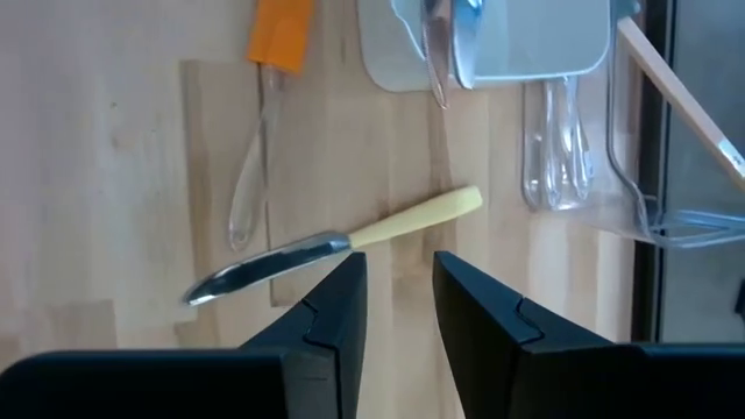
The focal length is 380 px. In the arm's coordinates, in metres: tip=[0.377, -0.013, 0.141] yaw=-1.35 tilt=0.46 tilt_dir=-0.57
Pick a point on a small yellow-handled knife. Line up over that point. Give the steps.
Small yellow-handled knife: pixel (338, 247)
Going straight down, the gripper lands at: (310, 224)
Offset right in the picture: about 0.019 m
Offset up in the picture: about -0.017 m
Picture right, in the arm's axes = (cos(yaw), sin(yaw)) = (cos(-1.35), sin(-1.35)) = (0.219, -0.976)
Picture up, in the arm's axes = (-sin(yaw), cos(yaw)) = (0.976, 0.219)
Move = offset right * picture right + offset up * picture up = 0.019 * (0.219, -0.976) + (-0.017) * (0.976, 0.219) = (-0.012, -0.022) m
Goal = tip + move = (0.377, -0.013) + (-0.012, -0.022) = (0.365, -0.035) m
Distance to move = sqrt((-0.012)^2 + (-0.022)^2) = 0.025 m
Lined up to begin with (within 0.02 m)? 0.025 >= 0.02, so no
